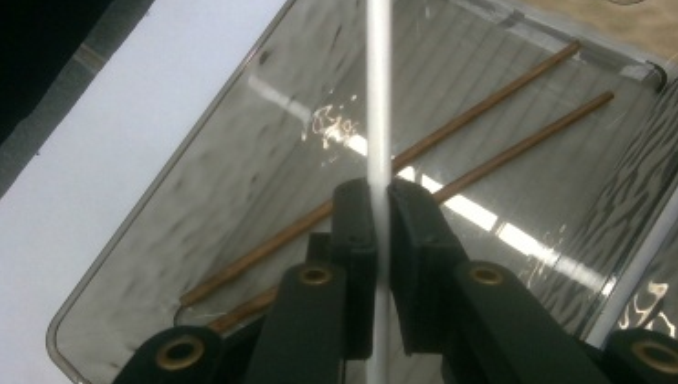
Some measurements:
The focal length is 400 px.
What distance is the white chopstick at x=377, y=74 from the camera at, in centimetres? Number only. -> 9.0
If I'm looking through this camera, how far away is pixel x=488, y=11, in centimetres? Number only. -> 22.0
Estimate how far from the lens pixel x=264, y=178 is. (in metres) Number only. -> 0.226
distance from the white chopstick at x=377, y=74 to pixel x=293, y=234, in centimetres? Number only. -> 13.6
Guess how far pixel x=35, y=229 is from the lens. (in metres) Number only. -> 0.260
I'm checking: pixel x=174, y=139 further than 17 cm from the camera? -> yes
